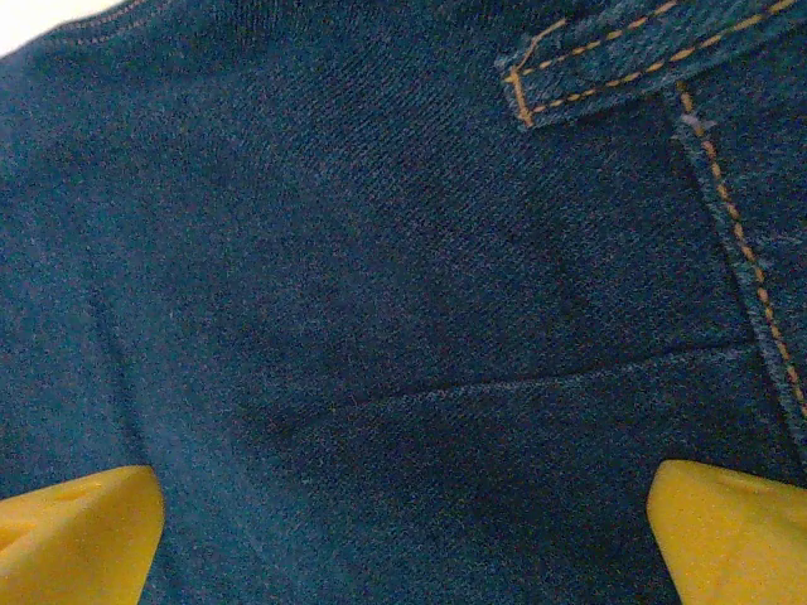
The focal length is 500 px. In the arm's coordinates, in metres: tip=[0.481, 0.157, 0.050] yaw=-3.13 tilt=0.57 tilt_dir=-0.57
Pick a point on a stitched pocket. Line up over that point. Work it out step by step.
Stitched pocket: at (573, 69)
Where the gripper would land: (452, 444)
Offset right in the picture ~ 0.023 m
Offset up in the picture ~ 0.077 m
Picture right, in the arm's axes = (cos(yaw), sin(yaw)) = (cos(-3.13), sin(-3.13)) = (-1.000, -0.012)
Picture up, in the arm's axes = (-sin(yaw), cos(yaw)) = (0.012, -1.000)
Move = offset right * picture right + offset up * picture up = 0.023 * (-1.000, -0.012) + 0.077 * (0.012, -1.000) = (-0.022, -0.077) m
New position = tip + move = (0.481, 0.157) + (-0.022, -0.077) = (0.459, 0.080) m
Length of the move = sqrt((-0.022)**2 + (-0.077)**2) = 0.080 m
Lined up before moving (within 0.02 m)? 0.080 >= 0.02, so no
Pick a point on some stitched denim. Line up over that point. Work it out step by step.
Stitched denim: at (405, 330)
Where the gripper would land: (452, 444)
Offset right in the picture ~ -0.012 m
Offset up in the picture ~ 0.025 m
Picture right, in the arm's axes = (cos(yaw), sin(yaw)) = (cos(-3.13), sin(-3.13)) = (-1.000, -0.012)
Picture up, in the arm's axes = (-sin(yaw), cos(yaw)) = (0.012, -1.000)
Move = offset right * picture right + offset up * picture up = -0.012 * (-1.000, -0.012) + 0.025 * (0.012, -1.000) = (0.012, -0.025) m
New position = tip + move = (0.481, 0.157) + (0.012, -0.025) = (0.493, 0.132) m
Length of the move = sqrt(0.012**2 + (-0.025)**2) = 0.028 m
Lined up before moving (within 0.02 m)? 0.028 >= 0.02, so no
